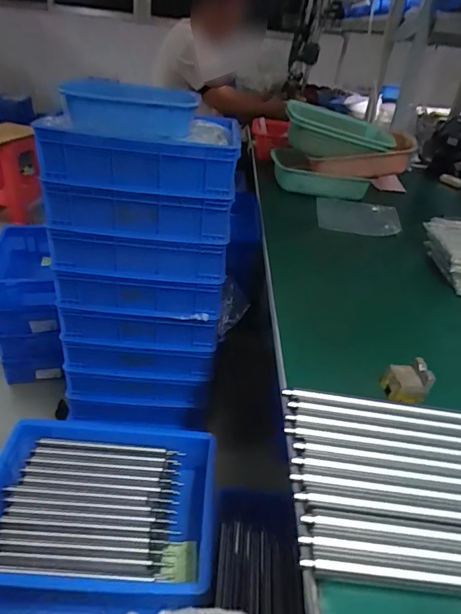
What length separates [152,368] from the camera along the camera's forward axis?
1151 mm

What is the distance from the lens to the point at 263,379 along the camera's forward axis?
1836mm

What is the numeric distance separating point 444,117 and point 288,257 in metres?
0.955

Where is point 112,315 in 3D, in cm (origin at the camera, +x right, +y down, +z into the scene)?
(-28.9, 2.0, 106.7)

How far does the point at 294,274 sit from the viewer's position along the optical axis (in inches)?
42.77

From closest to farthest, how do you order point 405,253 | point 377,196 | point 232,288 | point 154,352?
point 405,253, point 154,352, point 377,196, point 232,288

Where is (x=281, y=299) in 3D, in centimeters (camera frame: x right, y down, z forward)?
(12.8, -1.9, 108.8)

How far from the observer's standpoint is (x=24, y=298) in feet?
4.320

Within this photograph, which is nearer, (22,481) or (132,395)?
(22,481)

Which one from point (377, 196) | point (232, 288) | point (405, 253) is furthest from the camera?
point (232, 288)

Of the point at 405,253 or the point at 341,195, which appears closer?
the point at 405,253

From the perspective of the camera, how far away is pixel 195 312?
105.0 centimetres

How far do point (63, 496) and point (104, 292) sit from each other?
450mm

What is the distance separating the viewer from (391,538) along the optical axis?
398 millimetres

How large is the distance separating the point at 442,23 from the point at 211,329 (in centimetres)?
99.9

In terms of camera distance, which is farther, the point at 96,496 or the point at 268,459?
the point at 268,459

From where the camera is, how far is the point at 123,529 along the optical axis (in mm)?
747

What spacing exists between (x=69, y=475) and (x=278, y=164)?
3.055 ft

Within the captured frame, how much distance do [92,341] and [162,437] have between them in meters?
0.353

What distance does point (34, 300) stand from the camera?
4.317ft

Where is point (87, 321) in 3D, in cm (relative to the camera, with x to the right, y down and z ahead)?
(-35.4, 3.5, 107.9)

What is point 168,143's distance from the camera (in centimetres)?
87.3

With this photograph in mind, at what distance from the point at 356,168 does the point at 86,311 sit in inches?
30.90
